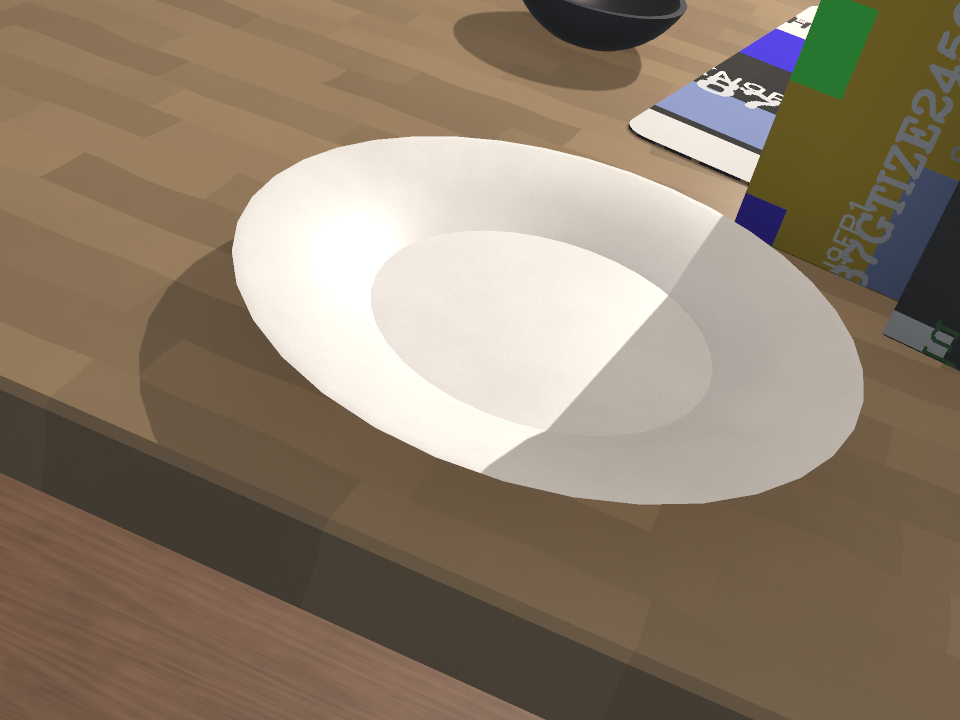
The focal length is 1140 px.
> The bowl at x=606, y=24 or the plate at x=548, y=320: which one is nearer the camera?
plate
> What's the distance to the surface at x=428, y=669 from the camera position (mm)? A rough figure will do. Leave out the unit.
996
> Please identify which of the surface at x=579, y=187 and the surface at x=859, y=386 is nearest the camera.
surface at x=859, y=386
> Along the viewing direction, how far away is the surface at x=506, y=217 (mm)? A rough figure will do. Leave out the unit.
345
